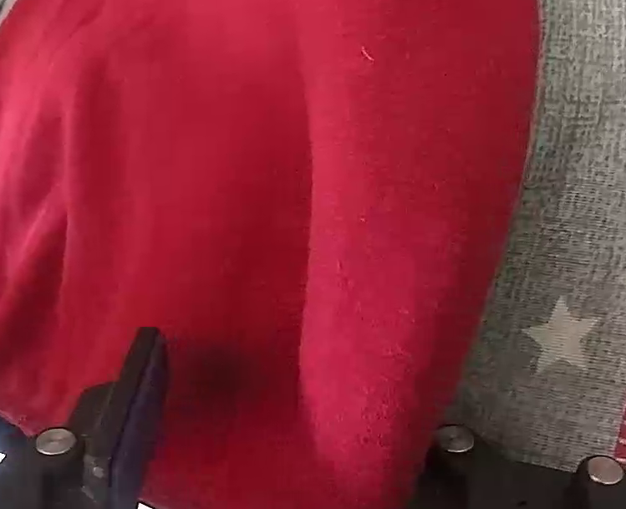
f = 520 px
1. distance camera the spot at pixel (39, 481)
In cm, please. Digits only.
6.5
2. Of the two, the spot at pixel (42, 135) and the spot at pixel (255, 187), which one is farther back?
spot at pixel (42, 135)
3. For the spot at pixel (213, 203) and the spot at pixel (379, 490), whose distance to the camera is larger?
spot at pixel (213, 203)
